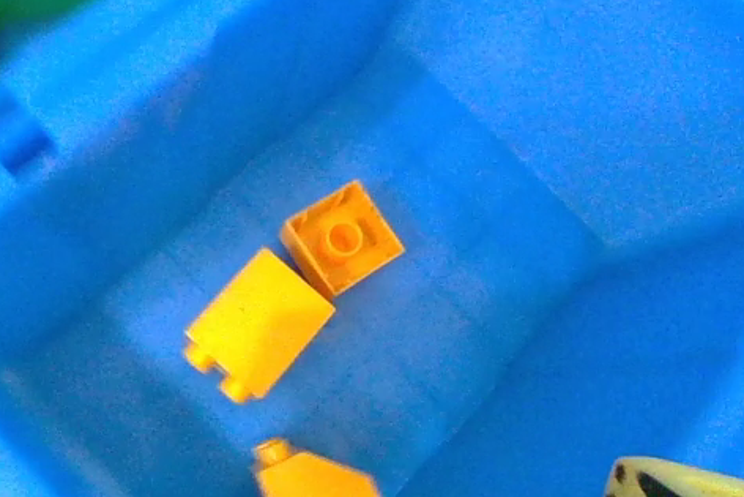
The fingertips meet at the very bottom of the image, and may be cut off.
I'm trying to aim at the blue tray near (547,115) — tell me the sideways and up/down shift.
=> 9.3 centimetres to the right and 2.0 centimetres up should do it.
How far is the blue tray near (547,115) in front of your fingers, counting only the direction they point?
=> 15.9 centimetres.
